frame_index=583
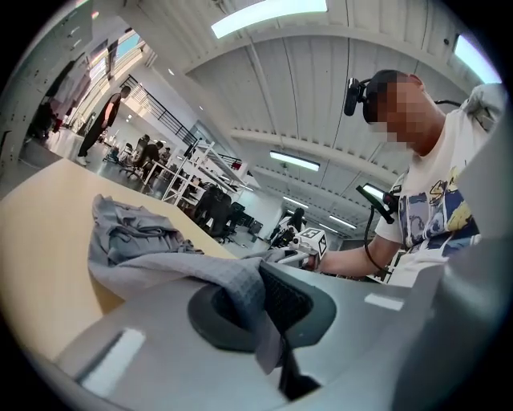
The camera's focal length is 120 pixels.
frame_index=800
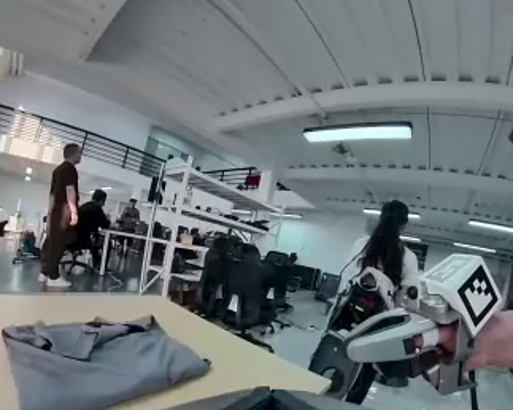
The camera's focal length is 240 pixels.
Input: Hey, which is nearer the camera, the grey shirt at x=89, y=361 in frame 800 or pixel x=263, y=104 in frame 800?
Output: the grey shirt at x=89, y=361 in frame 800
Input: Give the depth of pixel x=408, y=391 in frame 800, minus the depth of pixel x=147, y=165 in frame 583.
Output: -0.92m
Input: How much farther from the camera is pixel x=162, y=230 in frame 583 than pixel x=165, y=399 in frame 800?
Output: 0.09m
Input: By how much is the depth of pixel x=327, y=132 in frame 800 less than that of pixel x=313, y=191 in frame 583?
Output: 1.20m
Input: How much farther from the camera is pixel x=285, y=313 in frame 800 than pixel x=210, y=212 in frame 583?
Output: 1.88m
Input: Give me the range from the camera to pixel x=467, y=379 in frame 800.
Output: 0.18m
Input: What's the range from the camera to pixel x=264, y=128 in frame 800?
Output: 3.52m
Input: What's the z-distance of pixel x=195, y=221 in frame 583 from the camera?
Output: 2.16m
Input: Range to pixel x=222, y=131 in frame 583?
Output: 2.93m
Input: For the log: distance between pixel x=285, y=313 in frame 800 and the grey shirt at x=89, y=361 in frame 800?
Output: 4.15m
